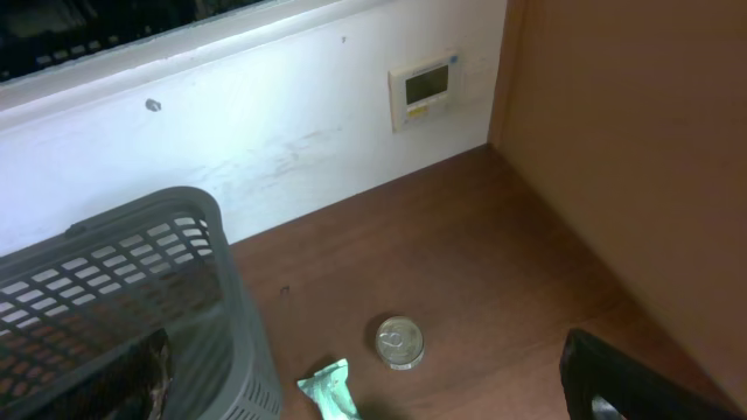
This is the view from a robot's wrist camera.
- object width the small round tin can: 7.3 centimetres
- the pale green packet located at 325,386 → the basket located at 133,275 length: 31.6 centimetres
